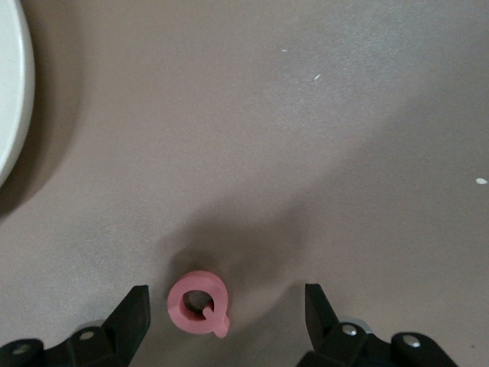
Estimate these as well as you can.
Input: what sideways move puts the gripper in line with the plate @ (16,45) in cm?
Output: 9.7 cm to the left.
